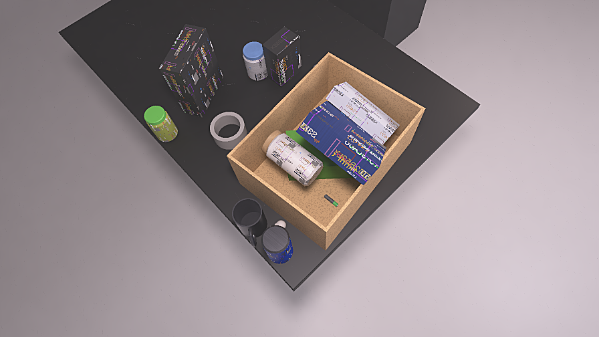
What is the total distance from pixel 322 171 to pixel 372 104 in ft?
0.720

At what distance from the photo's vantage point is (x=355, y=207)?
37.71 inches

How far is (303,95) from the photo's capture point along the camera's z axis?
103.7 centimetres

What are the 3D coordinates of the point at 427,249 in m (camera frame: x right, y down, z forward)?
(0.559, 0.352, 1.652)

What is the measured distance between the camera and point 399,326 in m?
1.524

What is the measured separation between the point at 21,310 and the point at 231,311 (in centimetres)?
91.3

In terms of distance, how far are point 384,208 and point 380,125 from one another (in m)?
0.892

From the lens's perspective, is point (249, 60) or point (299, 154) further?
point (249, 60)

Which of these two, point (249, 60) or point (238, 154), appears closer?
point (238, 154)

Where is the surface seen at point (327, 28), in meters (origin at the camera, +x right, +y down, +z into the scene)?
(0.095, -0.478, 1.290)

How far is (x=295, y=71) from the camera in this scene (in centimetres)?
119.1

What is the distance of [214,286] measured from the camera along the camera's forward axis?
1628 mm

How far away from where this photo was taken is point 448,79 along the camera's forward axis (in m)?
2.033

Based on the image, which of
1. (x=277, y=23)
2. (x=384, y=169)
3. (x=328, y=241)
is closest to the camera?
(x=328, y=241)

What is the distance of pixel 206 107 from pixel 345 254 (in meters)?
0.893

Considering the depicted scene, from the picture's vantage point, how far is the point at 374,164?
0.806m

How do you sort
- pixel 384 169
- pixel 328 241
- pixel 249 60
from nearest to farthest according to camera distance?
pixel 328 241, pixel 384 169, pixel 249 60

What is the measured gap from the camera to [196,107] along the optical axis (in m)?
1.110

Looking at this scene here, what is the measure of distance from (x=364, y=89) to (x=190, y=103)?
499 millimetres

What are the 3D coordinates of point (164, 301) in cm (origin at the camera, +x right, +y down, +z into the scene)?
(-57.4, 56.6, 161.2)

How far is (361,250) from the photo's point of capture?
1.663 metres

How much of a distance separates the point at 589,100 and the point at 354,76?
162.6 cm
